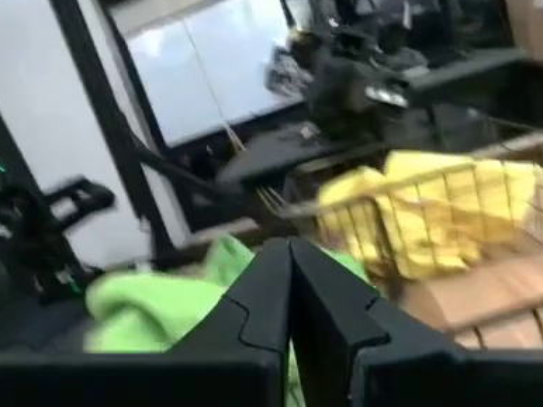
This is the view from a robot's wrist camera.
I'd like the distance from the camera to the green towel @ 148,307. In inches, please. about 14.0 in
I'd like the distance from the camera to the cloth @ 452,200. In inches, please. about 19.9 in
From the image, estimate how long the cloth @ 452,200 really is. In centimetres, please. about 21.8 cm
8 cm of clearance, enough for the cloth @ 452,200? no
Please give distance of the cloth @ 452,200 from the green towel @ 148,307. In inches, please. about 13.7 in
